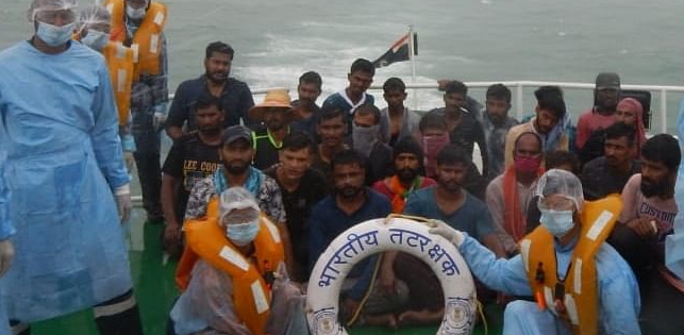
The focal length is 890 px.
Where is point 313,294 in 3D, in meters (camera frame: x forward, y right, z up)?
(3.30, -0.10, -0.46)

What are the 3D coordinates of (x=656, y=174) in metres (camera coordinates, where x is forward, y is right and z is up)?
(3.45, 1.26, -0.03)

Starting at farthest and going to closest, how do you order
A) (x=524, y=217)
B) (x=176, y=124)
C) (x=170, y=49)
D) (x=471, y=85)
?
(x=170, y=49) → (x=471, y=85) → (x=176, y=124) → (x=524, y=217)

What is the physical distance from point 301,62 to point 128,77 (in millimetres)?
16918

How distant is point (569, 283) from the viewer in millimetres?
2772

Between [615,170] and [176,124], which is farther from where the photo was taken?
[176,124]

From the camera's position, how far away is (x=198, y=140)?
14.4 feet

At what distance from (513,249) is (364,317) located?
711 millimetres

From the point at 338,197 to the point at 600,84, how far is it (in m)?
1.67

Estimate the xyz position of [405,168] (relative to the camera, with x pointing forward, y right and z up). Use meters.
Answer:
(4.13, 0.30, 0.00)

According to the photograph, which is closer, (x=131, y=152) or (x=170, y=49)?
(x=131, y=152)

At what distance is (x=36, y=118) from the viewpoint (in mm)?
3052

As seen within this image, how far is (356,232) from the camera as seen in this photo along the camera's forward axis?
3266mm

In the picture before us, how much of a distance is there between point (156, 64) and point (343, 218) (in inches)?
78.4

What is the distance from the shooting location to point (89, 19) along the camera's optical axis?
14.4 feet

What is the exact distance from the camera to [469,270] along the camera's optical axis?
320cm

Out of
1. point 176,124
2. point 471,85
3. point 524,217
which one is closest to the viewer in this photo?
point 524,217

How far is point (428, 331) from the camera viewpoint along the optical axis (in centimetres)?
383

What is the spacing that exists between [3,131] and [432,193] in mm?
1867

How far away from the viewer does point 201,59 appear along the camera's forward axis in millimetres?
25655

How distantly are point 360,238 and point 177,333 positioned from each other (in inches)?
28.2

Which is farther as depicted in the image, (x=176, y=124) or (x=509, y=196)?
(x=176, y=124)

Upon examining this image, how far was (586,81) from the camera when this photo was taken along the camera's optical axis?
85.8ft
